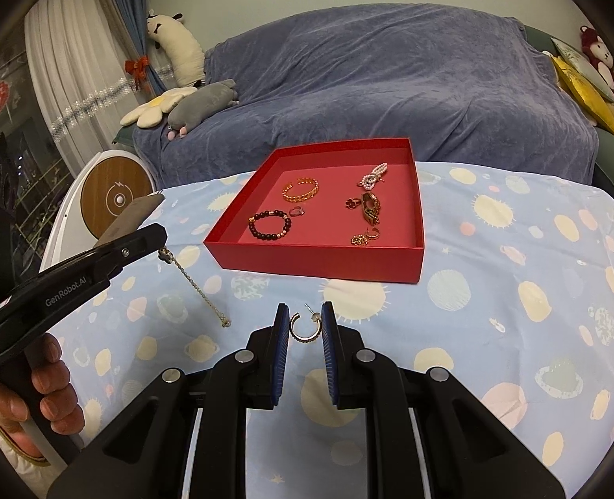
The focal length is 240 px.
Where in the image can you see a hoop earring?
(304, 328)

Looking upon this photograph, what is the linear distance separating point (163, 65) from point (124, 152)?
108.2cm

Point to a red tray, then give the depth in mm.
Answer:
[320,263], 236 mm

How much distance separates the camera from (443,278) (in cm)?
21.7

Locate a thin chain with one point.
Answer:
[198, 287]

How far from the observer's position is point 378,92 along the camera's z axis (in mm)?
727

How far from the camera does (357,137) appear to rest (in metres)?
0.740

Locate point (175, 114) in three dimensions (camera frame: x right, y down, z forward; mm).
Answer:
(-682, -699, 980)

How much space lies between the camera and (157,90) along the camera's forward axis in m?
1.220

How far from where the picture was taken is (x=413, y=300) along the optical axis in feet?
0.694

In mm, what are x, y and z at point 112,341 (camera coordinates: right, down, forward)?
(-288, 138, 255)

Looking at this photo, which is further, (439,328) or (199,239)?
(199,239)

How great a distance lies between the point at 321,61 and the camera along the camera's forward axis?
2.988 feet

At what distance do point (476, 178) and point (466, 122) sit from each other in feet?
1.569

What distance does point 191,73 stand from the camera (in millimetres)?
1288

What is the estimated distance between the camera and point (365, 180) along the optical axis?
340mm

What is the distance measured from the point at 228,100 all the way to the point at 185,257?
1181mm

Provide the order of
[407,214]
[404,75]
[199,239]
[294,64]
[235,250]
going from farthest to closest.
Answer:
[294,64] → [404,75] → [199,239] → [407,214] → [235,250]

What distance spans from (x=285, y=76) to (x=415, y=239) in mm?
1197

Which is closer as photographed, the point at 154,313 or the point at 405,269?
the point at 405,269
